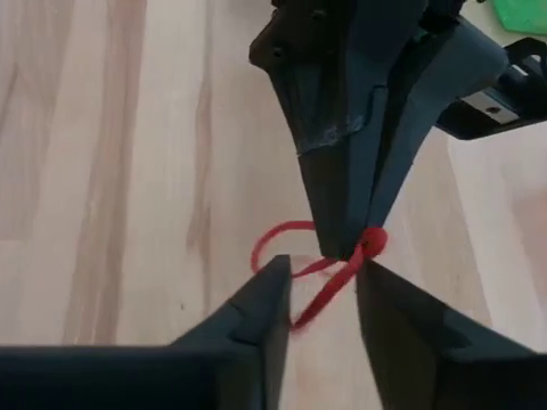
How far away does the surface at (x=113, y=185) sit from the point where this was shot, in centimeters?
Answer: 22.2 cm.
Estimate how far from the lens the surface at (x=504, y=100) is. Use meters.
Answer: 0.152 m.
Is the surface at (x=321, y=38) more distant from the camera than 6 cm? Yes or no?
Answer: Yes.
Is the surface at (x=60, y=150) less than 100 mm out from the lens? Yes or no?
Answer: No.
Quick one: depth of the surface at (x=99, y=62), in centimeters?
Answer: 24.9 cm.
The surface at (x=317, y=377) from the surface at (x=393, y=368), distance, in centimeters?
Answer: 14.4 cm.
